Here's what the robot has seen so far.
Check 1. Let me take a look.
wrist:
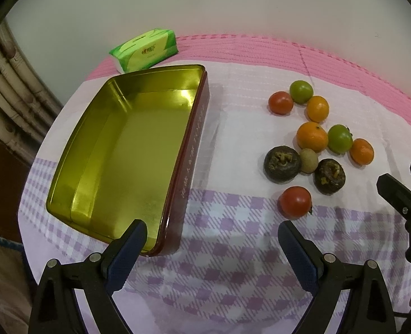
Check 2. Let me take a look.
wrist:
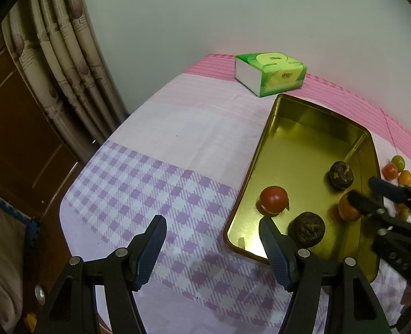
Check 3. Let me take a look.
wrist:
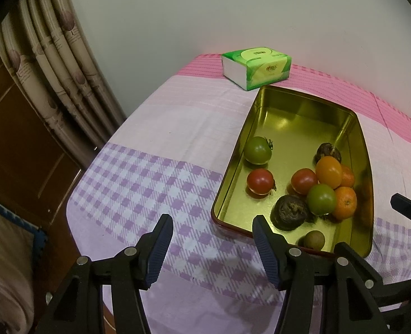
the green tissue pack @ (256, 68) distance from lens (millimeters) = 288
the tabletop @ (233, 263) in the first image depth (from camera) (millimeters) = 145
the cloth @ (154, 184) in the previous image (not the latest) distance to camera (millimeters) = 219
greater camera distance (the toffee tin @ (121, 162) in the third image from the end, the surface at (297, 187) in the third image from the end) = toffee tin @ (121, 162) in the third image from the end
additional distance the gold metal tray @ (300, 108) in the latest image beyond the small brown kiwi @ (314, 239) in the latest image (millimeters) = 117
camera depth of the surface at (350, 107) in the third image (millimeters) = 271
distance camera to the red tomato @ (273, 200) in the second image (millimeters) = 167
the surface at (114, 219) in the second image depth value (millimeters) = 197
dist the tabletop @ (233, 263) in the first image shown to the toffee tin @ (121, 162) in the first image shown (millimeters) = 185
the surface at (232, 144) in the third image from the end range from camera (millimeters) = 203
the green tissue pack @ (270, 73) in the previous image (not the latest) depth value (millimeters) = 268
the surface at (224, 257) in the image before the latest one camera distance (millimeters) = 162
